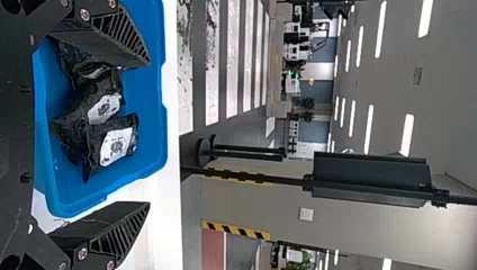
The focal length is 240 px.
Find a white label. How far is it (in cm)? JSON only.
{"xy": [116, 142], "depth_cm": 38.7}
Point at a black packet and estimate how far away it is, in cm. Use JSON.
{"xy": [97, 105], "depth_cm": 35.0}
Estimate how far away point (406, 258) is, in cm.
226.8
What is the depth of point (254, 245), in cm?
608.5
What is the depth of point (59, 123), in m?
0.305
